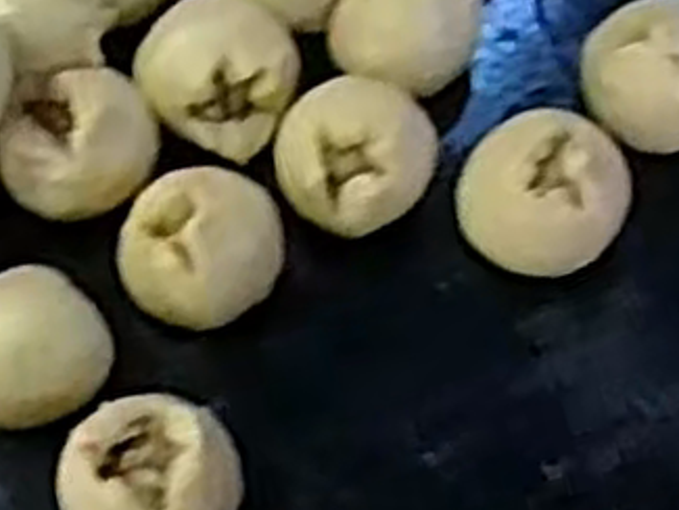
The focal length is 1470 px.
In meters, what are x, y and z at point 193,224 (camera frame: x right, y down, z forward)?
(-0.067, -0.014, 0.670)

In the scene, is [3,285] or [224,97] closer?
[3,285]

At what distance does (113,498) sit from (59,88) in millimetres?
214

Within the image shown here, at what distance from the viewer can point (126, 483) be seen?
62.2cm

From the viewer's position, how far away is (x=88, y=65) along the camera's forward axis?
72.1 cm

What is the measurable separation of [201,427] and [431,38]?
24.0cm

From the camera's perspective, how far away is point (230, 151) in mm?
738

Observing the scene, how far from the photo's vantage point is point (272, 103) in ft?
2.413

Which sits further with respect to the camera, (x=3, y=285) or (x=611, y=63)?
(x=611, y=63)

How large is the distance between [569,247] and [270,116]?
0.162 m

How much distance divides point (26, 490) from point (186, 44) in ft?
0.749

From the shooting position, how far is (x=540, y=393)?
27.76 inches

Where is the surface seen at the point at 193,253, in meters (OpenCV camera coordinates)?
(-0.066, -0.001, 0.667)

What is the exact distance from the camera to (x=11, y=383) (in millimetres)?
635

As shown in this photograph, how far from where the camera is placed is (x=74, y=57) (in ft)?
2.358

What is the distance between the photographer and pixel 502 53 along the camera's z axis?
0.789m

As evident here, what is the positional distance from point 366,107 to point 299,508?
0.625ft

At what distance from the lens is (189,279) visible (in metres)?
0.666

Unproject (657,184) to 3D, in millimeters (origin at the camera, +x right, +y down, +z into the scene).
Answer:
(153, -34, 734)

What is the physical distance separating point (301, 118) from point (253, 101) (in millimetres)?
38
